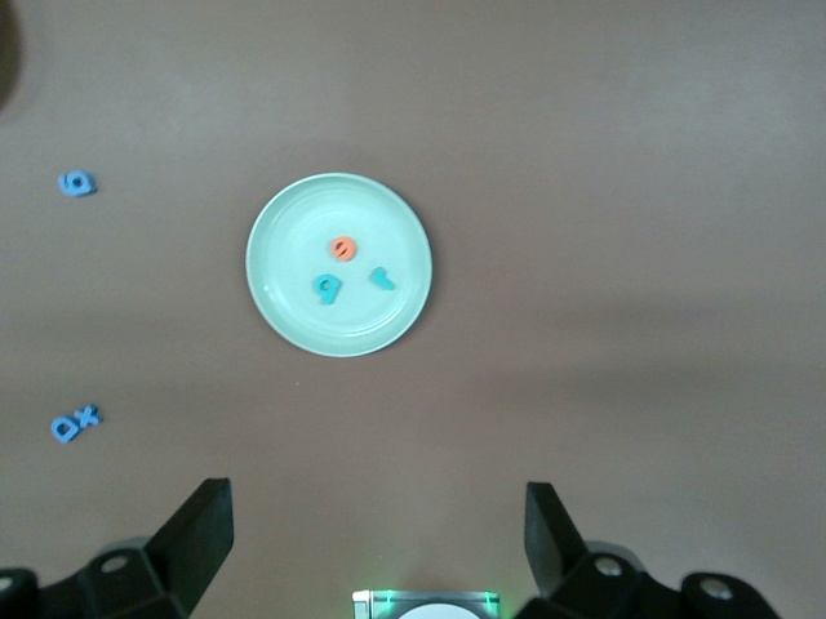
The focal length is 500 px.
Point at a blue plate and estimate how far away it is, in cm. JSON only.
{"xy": [333, 306], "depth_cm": 56.6}
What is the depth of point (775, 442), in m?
0.600
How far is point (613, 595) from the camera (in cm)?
9.5
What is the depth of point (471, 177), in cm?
53.4
